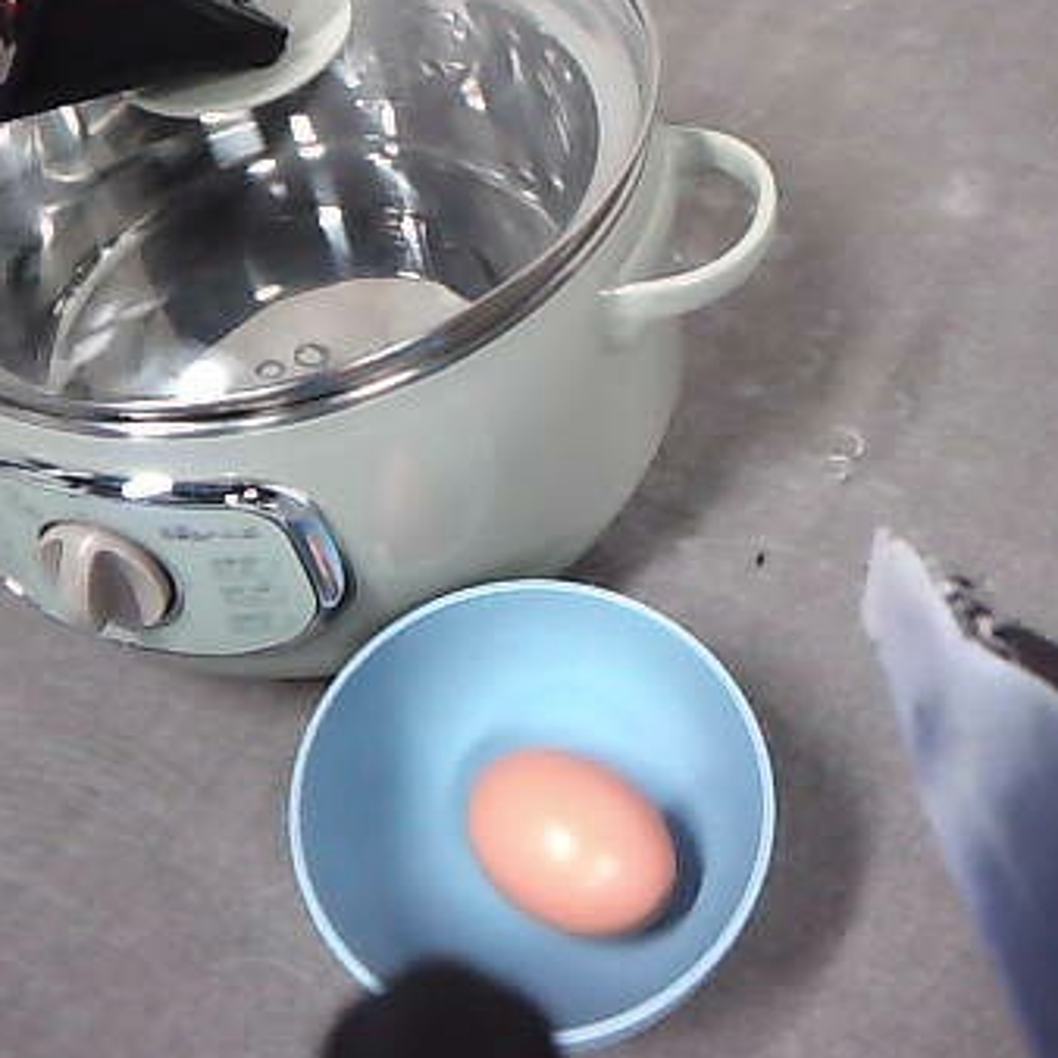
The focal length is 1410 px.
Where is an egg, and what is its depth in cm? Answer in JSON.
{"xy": [574, 837], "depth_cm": 35.9}
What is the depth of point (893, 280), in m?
0.526
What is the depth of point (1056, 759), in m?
0.104
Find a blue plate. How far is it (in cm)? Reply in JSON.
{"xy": [349, 837], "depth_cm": 37.2}
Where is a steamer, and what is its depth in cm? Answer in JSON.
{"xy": [486, 427], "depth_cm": 36.8}
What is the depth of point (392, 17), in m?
0.484
